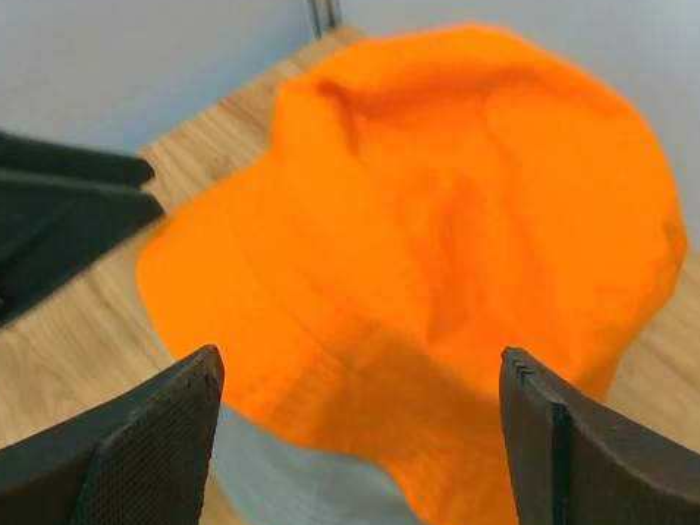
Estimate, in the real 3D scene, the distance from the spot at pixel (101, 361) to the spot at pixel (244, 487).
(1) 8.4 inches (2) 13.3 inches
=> 2
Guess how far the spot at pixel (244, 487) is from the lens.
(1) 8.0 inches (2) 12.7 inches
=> 2
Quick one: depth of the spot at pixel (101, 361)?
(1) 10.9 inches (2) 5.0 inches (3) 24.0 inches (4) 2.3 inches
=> 3
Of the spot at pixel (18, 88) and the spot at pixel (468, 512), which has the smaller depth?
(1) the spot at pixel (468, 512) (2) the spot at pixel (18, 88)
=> 1
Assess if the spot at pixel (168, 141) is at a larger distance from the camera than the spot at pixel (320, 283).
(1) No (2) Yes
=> 2
